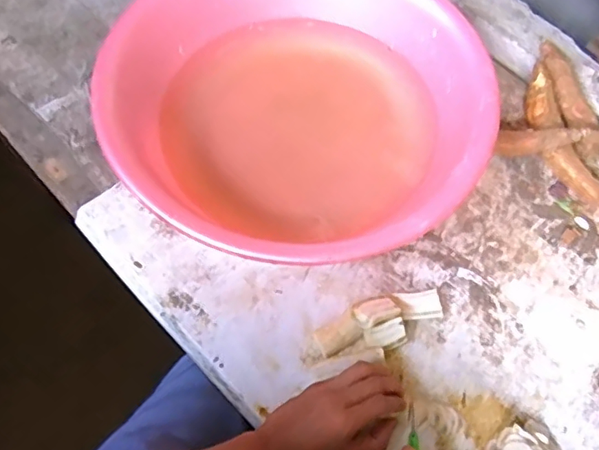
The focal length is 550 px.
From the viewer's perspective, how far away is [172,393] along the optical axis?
0.603 meters

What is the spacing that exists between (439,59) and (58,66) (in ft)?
1.621

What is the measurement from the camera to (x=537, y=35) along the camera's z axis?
75.9 cm

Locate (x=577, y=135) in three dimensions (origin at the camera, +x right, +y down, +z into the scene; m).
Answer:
(0.330, -0.106, 0.635)

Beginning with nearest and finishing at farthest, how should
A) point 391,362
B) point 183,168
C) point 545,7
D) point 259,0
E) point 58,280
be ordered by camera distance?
point 391,362
point 183,168
point 259,0
point 545,7
point 58,280

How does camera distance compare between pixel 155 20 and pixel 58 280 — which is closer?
pixel 155 20

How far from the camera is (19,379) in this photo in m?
1.231

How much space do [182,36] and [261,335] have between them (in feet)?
1.249

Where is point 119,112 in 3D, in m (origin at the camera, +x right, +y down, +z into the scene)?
(-0.188, -0.118, 0.593)

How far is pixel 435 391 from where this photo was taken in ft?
1.780

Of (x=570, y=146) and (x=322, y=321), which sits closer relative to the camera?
(x=322, y=321)

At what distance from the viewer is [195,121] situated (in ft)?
2.158

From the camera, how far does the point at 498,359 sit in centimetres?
56.3

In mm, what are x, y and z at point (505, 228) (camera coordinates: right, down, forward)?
(244, 4, 636)

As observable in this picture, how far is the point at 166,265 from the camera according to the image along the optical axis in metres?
0.611

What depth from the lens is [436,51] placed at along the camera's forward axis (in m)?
0.653

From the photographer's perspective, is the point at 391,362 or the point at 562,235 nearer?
the point at 391,362

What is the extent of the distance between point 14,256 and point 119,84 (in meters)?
0.836

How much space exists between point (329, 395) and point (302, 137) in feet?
1.058

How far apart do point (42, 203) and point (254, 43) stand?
817mm

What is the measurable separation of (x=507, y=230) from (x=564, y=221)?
0.075m

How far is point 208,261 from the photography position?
2.013 feet

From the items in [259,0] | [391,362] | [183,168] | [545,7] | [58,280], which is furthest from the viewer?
[58,280]
